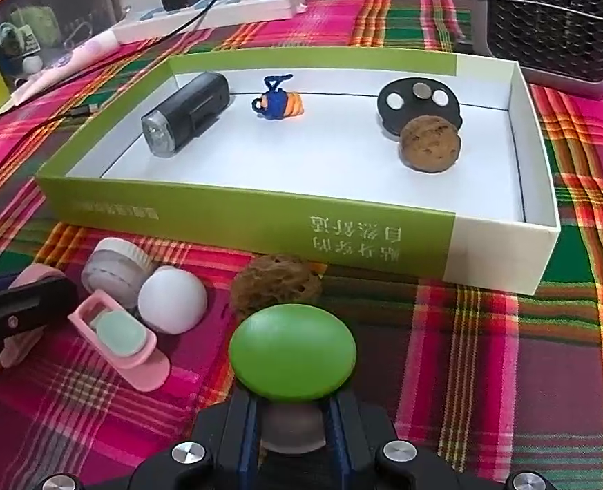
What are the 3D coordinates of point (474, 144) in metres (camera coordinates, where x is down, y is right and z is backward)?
(-0.055, 0.093, -0.211)

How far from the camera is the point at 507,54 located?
9.62 inches

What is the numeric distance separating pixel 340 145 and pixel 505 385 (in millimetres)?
149

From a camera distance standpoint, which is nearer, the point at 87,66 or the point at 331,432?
the point at 331,432

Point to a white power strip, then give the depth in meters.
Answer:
(220,3), 0.431 meters

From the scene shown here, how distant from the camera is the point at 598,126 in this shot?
0.702 feet

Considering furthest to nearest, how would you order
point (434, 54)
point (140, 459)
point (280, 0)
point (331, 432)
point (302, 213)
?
point (280, 0), point (434, 54), point (302, 213), point (140, 459), point (331, 432)

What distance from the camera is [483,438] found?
0.368ft

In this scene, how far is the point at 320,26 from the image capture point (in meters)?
0.39

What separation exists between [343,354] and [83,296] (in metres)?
0.13

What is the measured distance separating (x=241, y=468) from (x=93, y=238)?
166 mm

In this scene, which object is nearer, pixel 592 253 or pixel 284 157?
pixel 592 253

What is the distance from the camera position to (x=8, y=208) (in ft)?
0.80

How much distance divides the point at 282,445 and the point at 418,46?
0.33 m

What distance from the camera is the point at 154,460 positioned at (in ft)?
0.24

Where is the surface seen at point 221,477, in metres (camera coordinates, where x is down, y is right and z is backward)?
(0.044, -0.015, -0.072)

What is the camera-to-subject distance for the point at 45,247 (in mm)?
204

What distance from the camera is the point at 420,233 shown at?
139mm

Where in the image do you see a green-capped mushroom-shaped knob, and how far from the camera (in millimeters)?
[291, 350], 108 millimeters
